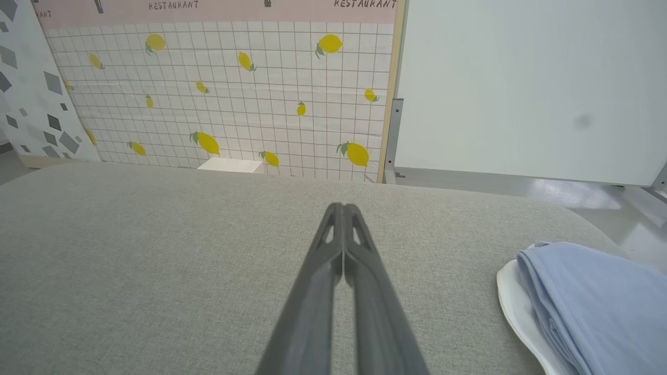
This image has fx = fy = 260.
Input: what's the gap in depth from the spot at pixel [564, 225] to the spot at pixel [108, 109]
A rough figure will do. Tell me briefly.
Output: 633 millimeters.
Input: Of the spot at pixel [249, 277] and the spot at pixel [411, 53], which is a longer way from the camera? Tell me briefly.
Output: Farther: the spot at pixel [411, 53]
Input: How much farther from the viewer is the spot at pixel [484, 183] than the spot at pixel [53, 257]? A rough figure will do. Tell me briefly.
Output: Roughly 855 millimeters.
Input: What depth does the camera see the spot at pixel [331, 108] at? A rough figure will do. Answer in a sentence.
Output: It's roughly 874 millimeters from the lens.
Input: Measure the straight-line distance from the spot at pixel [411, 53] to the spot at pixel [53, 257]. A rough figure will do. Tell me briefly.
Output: Around 1009 millimeters, point to point.
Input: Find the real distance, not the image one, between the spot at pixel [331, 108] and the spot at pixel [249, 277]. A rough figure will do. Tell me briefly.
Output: Estimated: 713 millimeters.
